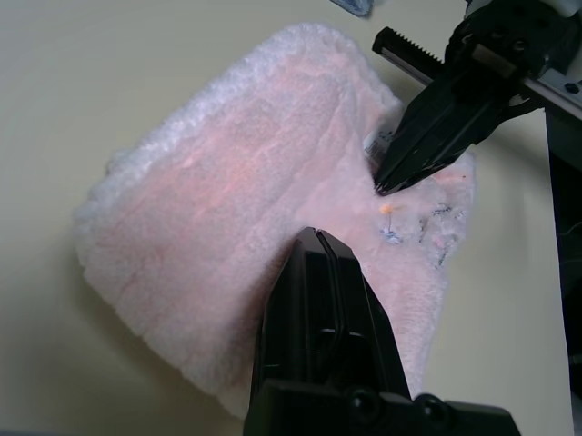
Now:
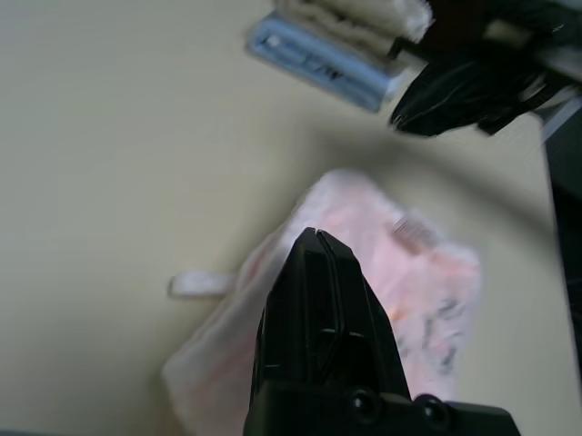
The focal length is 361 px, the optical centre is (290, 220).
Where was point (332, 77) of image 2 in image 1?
out of view
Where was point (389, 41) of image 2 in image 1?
out of view
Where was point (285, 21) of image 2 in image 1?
out of view
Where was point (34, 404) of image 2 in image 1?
out of view
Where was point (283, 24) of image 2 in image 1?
out of view
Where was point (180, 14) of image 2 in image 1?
out of view
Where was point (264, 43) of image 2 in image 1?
out of view
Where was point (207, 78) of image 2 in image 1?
out of view
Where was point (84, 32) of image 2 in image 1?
out of view
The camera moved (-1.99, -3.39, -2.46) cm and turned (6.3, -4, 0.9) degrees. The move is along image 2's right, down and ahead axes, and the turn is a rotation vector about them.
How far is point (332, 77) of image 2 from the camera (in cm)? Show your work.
Match in image 1: out of view, so can't triangulate
Depth ≈ 35.5 cm
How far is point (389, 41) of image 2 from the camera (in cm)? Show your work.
Match in image 1: out of view, so can't triangulate
Depth ≈ 32.5 cm
